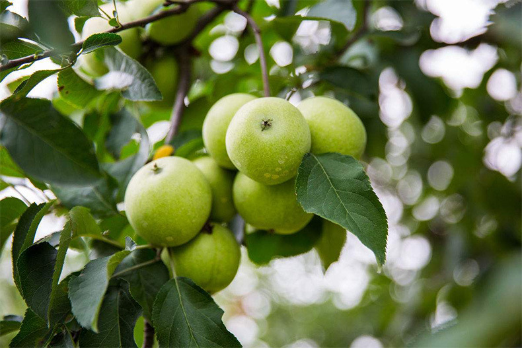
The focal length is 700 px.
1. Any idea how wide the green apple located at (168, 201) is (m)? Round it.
0.06 m.
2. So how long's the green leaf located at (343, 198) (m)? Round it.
0.09 m.
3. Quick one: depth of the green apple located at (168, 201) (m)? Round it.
0.50 m.
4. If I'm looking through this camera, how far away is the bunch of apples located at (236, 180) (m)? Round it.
0.53 m.
